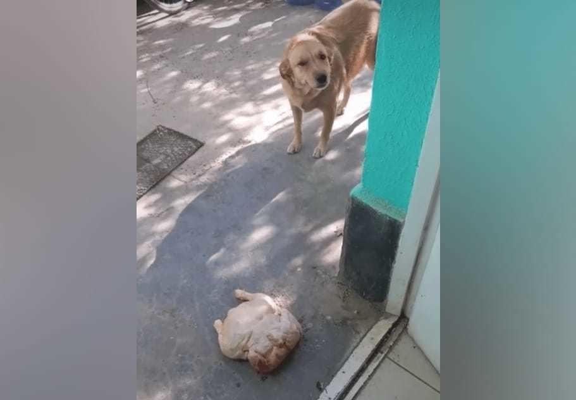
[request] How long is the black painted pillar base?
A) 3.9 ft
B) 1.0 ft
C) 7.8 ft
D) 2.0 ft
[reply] B) 1.0 ft
